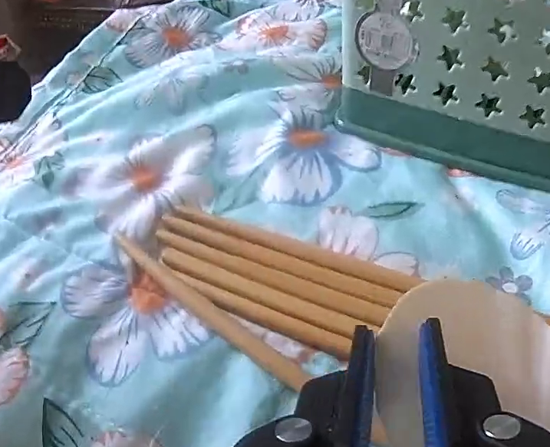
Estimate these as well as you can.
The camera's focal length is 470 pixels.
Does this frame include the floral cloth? yes
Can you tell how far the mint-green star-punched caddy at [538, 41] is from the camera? 14.3 cm
